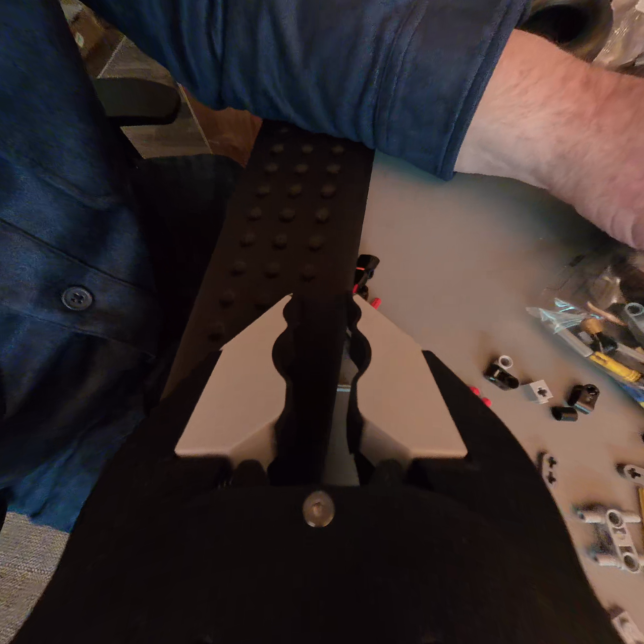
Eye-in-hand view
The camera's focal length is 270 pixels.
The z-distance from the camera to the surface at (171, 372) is 14 centimetres.
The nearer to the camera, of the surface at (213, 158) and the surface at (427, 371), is the surface at (427, 371).
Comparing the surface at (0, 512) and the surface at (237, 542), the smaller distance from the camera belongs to the surface at (237, 542).
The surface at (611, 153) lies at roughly 13 centimetres from the camera.
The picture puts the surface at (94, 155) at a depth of 17 centimetres.
